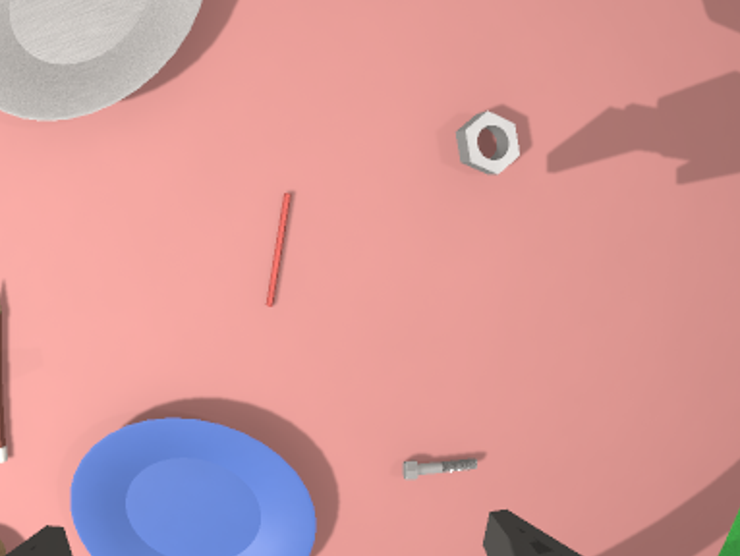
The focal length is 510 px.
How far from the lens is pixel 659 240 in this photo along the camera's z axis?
338mm

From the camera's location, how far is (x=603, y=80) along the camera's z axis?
1.005 feet

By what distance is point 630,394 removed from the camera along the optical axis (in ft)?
1.182

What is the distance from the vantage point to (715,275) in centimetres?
35.6

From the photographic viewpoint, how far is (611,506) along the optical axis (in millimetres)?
384

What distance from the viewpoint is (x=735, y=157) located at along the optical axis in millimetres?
340

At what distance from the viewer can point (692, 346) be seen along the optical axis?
365mm

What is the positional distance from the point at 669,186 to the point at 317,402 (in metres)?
0.294

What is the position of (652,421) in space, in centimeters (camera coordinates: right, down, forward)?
(23.9, 11.4, 37.2)

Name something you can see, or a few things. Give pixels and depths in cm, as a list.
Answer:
- nut (501, 136): 29.1 cm
- plate (192, 512): 31.0 cm
- bolt (435, 468): 32.8 cm

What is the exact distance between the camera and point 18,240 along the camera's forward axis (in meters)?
0.258

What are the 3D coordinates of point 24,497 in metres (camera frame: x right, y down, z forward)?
(-0.250, 0.164, 0.290)
